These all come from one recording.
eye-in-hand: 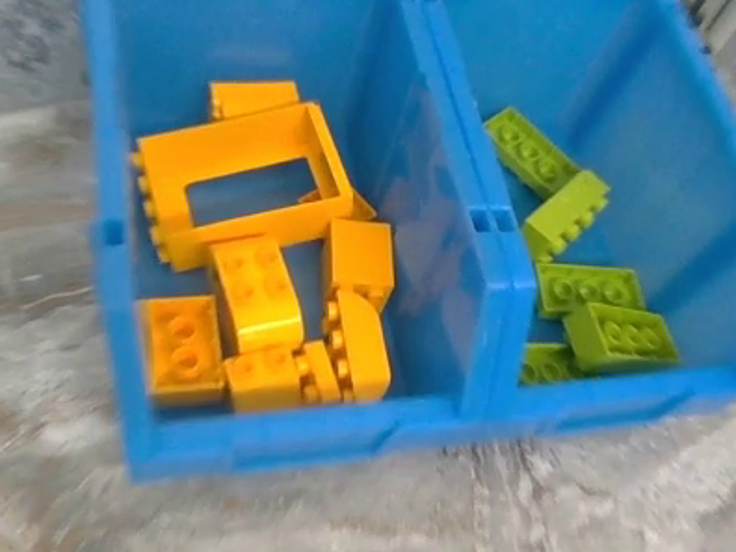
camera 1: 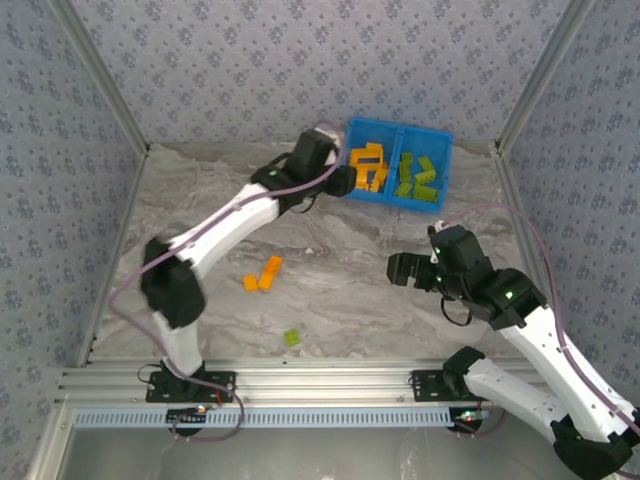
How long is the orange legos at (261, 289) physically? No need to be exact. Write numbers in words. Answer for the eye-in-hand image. six centimetres
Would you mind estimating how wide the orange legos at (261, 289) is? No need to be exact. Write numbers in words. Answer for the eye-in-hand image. three centimetres
